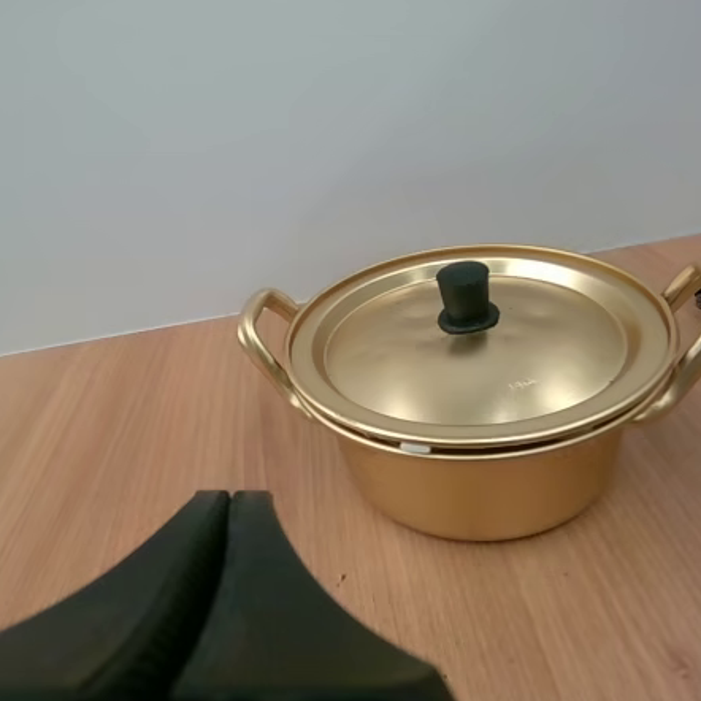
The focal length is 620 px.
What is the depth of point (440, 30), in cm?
39.3
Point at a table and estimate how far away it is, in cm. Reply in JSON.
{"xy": [3, 460], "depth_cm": 38.7}
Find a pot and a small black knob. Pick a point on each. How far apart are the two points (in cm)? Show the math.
Pot: pixel (479, 467), depth: about 23.1 cm
Small black knob: pixel (467, 295), depth: about 26.7 cm
Difference in the image plane: about 6.8 cm
Depth difference = 26.7 - 23.1 = 3.6 cm
Straight-line distance = sqrt(difference in the image plane^2 + depth difference^2) = sqrt(6.8^2 + 3.6^2) = 7.7 cm
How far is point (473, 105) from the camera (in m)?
0.419
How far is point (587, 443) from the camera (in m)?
0.223
